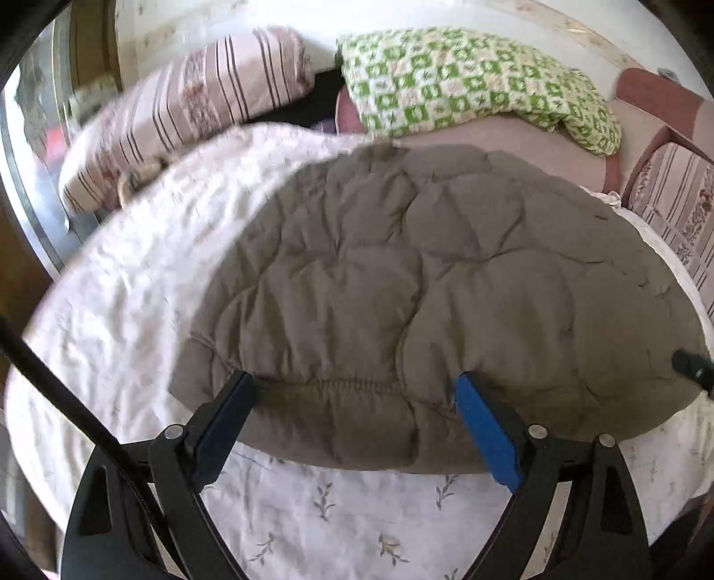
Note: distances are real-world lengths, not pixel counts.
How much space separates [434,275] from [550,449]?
0.113 m

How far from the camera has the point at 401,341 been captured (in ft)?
0.429

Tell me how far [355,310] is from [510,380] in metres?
0.087

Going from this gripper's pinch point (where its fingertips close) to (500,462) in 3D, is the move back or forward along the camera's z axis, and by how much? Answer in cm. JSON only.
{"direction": "back", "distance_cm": 6.6}

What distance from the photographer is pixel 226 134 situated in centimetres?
50.5

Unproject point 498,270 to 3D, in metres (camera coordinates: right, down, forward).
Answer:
(0.086, -0.017, 0.149)

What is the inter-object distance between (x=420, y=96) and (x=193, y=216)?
47.2 cm

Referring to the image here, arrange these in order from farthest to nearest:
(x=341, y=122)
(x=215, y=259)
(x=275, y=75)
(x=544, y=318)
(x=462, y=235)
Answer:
(x=341, y=122) → (x=275, y=75) → (x=215, y=259) → (x=462, y=235) → (x=544, y=318)

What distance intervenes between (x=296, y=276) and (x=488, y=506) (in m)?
0.199

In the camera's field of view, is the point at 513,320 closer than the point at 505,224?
Yes

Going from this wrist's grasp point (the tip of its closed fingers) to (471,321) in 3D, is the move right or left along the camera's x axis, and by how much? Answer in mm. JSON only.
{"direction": "right", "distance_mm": 60}

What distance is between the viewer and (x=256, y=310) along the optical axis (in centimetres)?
14.4

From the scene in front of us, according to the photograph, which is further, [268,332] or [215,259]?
[215,259]

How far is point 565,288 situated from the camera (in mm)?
138

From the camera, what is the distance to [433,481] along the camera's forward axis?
14.6 centimetres

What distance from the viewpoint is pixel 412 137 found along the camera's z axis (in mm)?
493

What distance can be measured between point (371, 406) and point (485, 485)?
11.3 cm

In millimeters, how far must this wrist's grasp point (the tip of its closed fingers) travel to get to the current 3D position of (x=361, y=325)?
23

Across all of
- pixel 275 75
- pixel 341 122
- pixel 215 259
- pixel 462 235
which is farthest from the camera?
pixel 341 122

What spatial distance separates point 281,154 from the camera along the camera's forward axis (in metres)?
0.499

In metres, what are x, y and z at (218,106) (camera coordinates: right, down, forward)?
(-0.304, -0.427, 0.443)

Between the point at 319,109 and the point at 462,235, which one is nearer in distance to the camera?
the point at 462,235

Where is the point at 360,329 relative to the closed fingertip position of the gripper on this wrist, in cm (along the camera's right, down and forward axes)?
(0.3, -2.0, 0.5)

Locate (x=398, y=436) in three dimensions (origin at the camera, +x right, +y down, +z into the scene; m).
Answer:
(0.020, 0.063, 0.114)

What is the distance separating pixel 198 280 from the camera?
0.271 m

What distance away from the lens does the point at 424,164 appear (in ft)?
0.759

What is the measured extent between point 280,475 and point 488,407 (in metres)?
0.140
